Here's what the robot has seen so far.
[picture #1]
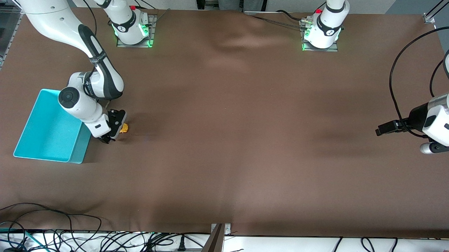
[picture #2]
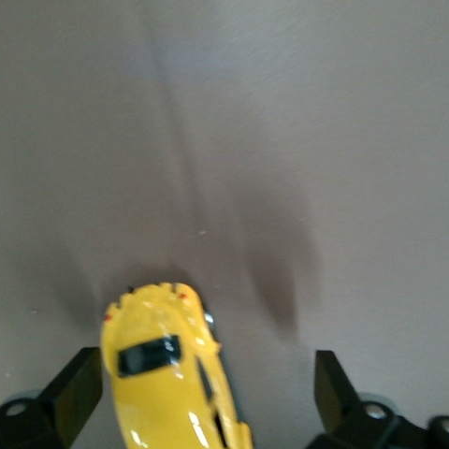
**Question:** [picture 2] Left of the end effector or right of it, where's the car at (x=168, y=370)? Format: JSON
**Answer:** {"result": "left"}

